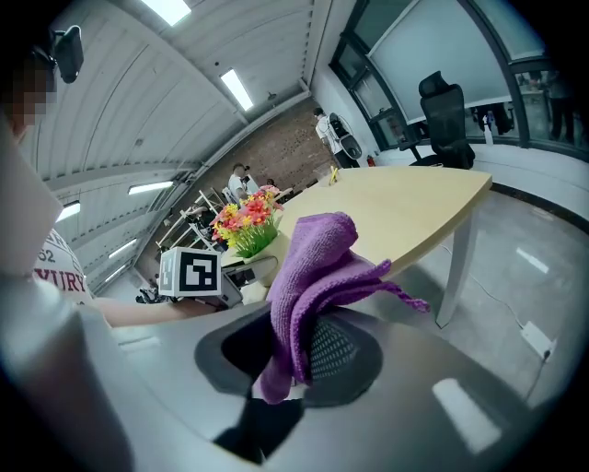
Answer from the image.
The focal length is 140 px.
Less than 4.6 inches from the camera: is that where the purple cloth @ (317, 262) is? yes
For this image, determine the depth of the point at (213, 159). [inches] approx. 131.9 inches
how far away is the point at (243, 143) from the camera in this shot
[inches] approx. 136.3 inches
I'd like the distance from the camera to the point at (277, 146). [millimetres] approx. 3490 millimetres
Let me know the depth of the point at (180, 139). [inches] approx. 83.9 inches
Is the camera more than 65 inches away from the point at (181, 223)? yes
